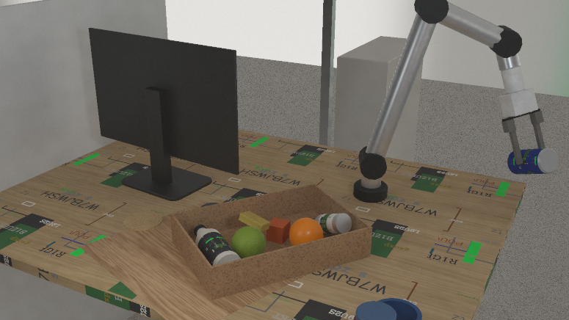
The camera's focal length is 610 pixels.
Depth comparison of the point at (382,200) and the block at pixel (254,221): the farther is the point at (382,200).
The camera sees the can at pixel (534,161) at a depth of 1.6 meters.
Of the two, the point at (169,181) and the point at (79,295), the farther is the point at (79,295).
In camera coordinates, the point at (44,40) has a depth of 1.7 meters.
Between the point at (224,152) and the point at (38,287), the nearer to the camera turns out to be the point at (224,152).
